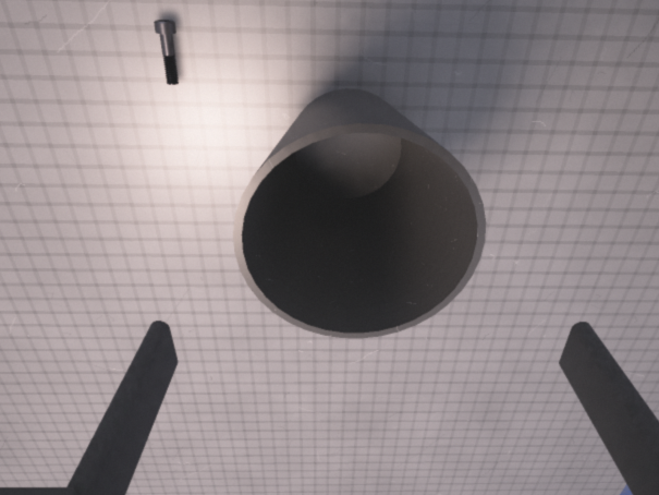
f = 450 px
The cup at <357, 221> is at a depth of 0.240 m.
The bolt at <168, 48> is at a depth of 0.211 m.
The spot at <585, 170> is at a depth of 0.254 m.
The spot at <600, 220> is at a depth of 0.272 m.
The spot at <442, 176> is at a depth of 0.181 m.
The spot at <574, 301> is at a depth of 0.306 m.
